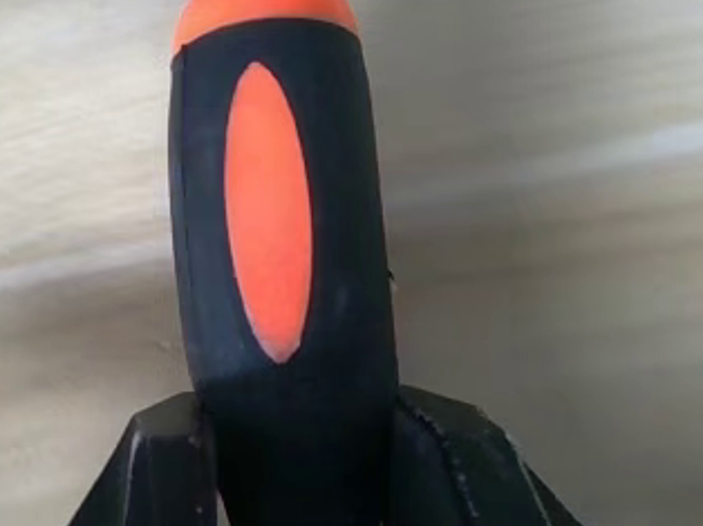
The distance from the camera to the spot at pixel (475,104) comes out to 13.2 centimetres.
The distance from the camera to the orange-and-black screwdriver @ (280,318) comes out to 8.9 centimetres.
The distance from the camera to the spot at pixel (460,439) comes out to 8.5 centimetres.
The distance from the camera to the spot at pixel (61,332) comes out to 12.1 centimetres.
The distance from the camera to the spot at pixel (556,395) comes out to 11.9 centimetres.
